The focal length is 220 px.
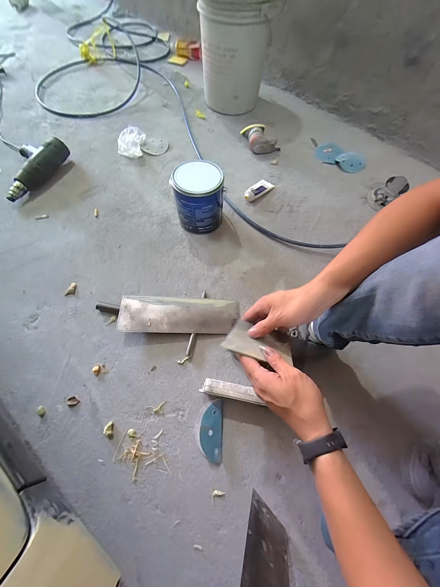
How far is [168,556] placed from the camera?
1.300ft

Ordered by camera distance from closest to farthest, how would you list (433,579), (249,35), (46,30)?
1. (433,579)
2. (249,35)
3. (46,30)

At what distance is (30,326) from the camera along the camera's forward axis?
571 mm

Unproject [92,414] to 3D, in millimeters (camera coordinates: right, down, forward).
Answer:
(-289, 275, 491)

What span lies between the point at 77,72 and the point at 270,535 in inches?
70.71

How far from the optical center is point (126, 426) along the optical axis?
48.4 centimetres

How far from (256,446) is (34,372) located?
0.551 m

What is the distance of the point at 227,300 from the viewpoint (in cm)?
61.4

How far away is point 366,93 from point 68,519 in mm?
1479

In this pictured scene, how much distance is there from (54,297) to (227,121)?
3.249 ft

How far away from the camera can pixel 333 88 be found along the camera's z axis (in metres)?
0.964

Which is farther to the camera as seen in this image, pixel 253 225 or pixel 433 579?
pixel 253 225

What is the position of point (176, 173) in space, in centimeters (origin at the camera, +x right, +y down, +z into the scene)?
(-11.9, -33.2, 59.8)

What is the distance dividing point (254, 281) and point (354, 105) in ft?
3.166

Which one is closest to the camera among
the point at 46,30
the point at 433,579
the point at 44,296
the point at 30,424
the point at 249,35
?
the point at 433,579

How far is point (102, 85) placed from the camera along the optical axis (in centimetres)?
100.9

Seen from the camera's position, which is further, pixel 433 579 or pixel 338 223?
pixel 338 223

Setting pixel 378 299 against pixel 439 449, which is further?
pixel 439 449

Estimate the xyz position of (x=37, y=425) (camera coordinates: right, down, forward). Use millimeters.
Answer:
(-406, 292, 480)

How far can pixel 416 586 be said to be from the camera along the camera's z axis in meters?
0.189

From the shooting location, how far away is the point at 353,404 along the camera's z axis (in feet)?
1.669

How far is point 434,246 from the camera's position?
0.704 ft

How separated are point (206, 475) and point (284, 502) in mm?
163
